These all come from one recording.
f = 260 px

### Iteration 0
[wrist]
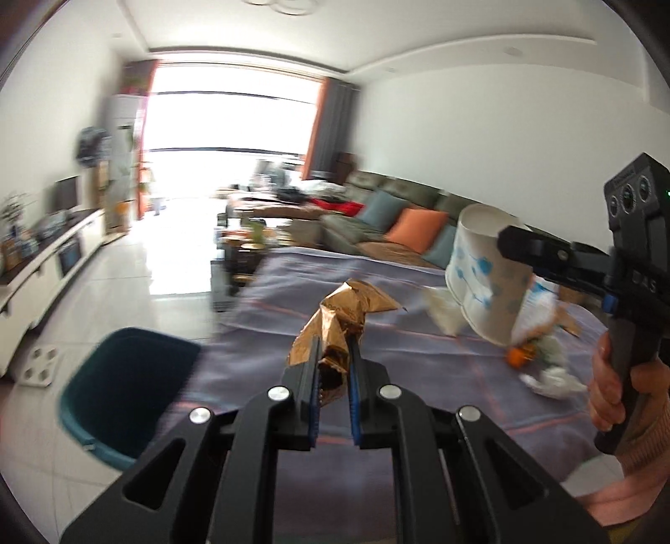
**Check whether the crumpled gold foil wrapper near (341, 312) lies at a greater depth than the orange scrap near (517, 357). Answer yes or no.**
no

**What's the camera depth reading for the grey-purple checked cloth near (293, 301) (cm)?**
About 31 centimetres.

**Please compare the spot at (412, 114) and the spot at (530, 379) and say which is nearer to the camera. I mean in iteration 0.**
Should be the spot at (530, 379).


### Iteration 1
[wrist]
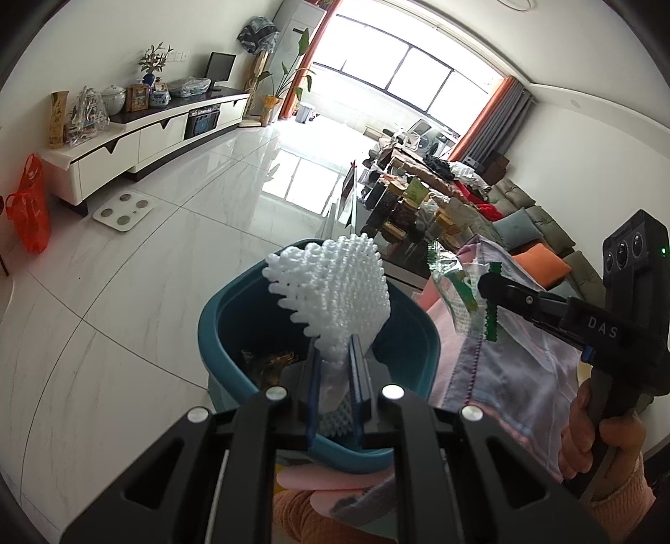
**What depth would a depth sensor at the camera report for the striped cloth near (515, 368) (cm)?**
The striped cloth near (515, 368) sits about 18 centimetres away.

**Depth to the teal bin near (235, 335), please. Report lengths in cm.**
22 centimetres, roughly.

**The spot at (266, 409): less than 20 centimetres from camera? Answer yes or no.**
yes

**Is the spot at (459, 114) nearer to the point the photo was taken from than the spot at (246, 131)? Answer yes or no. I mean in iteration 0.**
yes

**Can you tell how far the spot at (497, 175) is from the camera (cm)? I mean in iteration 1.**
It's 271 centimetres away.


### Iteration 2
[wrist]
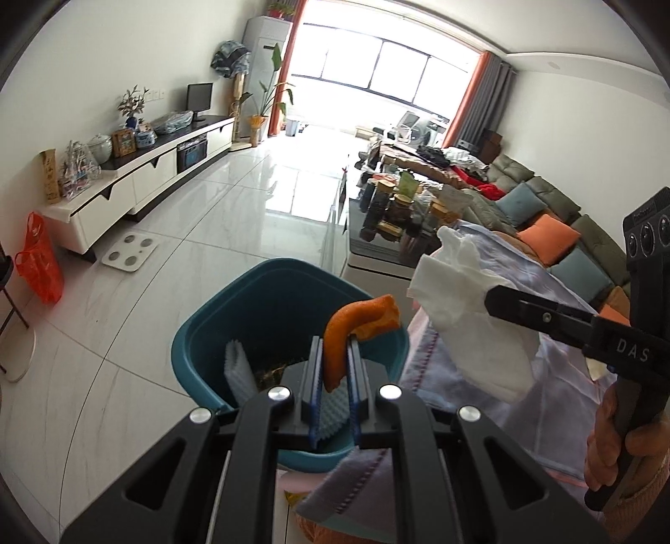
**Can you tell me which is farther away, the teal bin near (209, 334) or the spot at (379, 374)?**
It's the teal bin near (209, 334).

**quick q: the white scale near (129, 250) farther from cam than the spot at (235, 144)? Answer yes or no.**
no

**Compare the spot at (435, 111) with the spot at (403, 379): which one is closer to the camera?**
The spot at (403, 379) is closer.

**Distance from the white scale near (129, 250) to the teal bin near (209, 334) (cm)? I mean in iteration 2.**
About 126 centimetres.

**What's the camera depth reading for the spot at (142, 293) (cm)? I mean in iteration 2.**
89 centimetres from the camera.


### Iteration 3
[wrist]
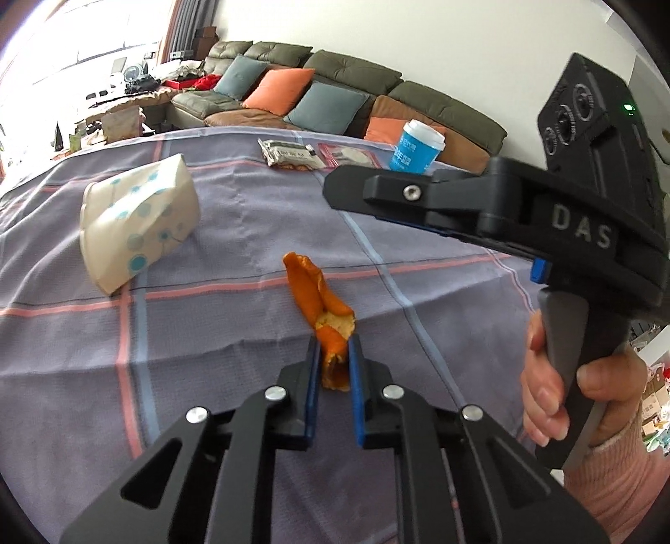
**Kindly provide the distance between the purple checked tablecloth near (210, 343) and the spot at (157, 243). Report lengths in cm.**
Around 6 centimetres, point to point.


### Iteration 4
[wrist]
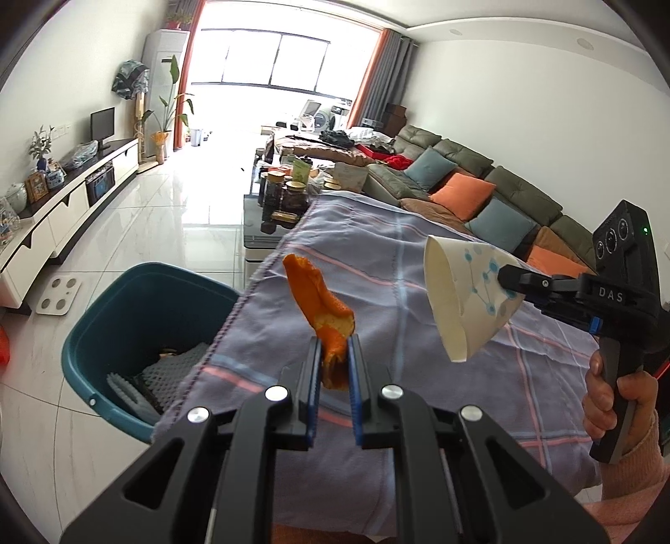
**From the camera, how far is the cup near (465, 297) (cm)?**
Looks like 16 centimetres.

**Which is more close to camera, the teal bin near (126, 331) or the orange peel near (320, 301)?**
It's the orange peel.


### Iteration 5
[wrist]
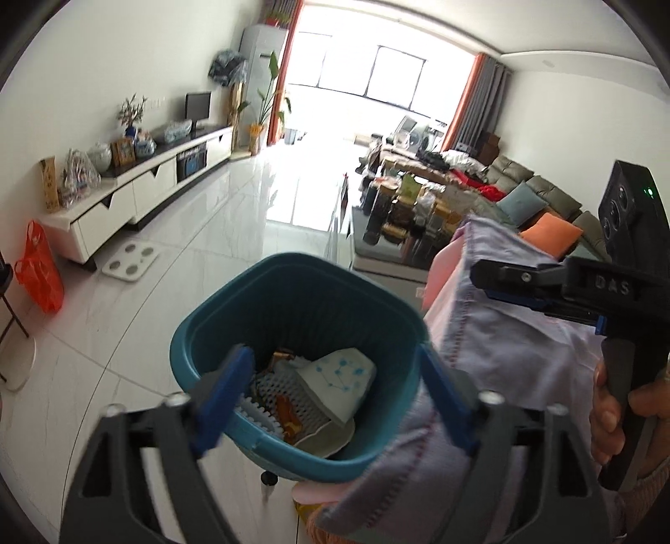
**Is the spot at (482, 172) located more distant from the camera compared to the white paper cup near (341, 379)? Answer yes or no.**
yes

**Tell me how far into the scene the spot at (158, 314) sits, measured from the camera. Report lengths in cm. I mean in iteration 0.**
Its depth is about 124 centimetres.

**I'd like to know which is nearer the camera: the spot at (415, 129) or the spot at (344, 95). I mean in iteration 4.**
The spot at (415, 129) sits closer.

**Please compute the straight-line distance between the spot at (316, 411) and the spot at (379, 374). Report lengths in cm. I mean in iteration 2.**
About 3 centimetres, straight-line.

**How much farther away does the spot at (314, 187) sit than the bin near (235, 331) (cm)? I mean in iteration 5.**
Looks like 196 centimetres.

